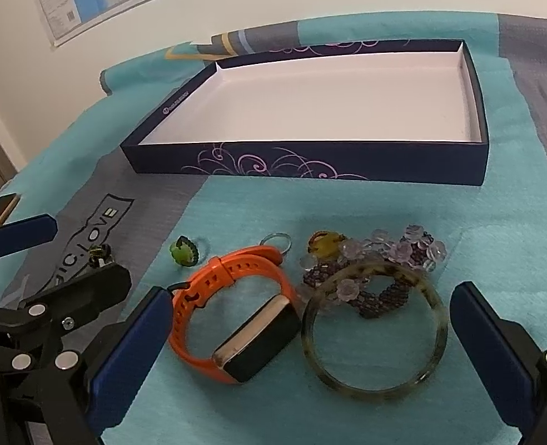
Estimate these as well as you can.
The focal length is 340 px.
Please report the distance between the lens and the spot at (214, 198). (in cm) -> 24.5 cm
Less than 8 cm between the lens and the spot at (397, 158)? True or false? -> False
camera to the spot at (359, 209) distance pls
(in cm) -> 19.5 cm
What depth would a depth sensor at the camera report for the spot at (534, 354) (cm)? -> 6.2 cm
What depth does the camera see the spot at (380, 108) at (cm)? -> 26.3 cm
Which would the camera see as farther away: the spot at (448, 14) or the spot at (299, 398)? -> The spot at (448, 14)
